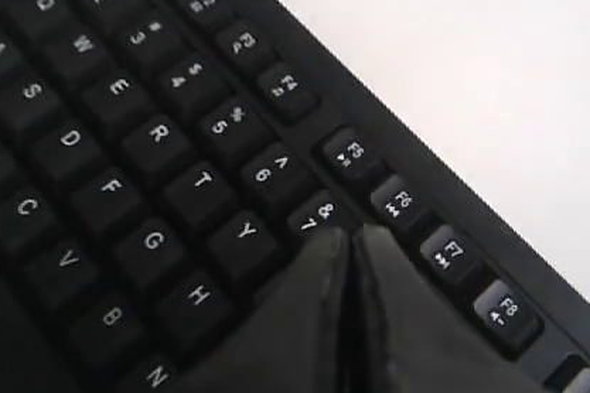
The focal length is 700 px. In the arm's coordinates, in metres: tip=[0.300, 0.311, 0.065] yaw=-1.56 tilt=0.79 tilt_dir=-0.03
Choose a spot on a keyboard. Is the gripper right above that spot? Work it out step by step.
Keyboard: pixel (102, 133)
Spot straight below the gripper: (326, 362)
Gap right in the image ~ -0.063 m
Gap up in the image ~ 0.056 m
Image right, in the arm's axes = (cos(yaw), sin(yaw)) = (cos(-1.56), sin(-1.56)) = (0.011, -1.000)
Image up, in the arm's axes = (-sin(yaw), cos(yaw)) = (1.000, 0.011)
Move = gap right * image right + gap up * image up = -0.063 * (0.011, -1.000) + 0.056 * (1.000, 0.011) = (0.055, 0.064) m
Target = tip + move = (0.300, 0.311) + (0.055, 0.064) = (0.355, 0.375) m
Distance to move = sqrt(0.055**2 + 0.064**2) = 0.084 m
Lined up (within 0.02 m)? 0.084 >= 0.02, so no
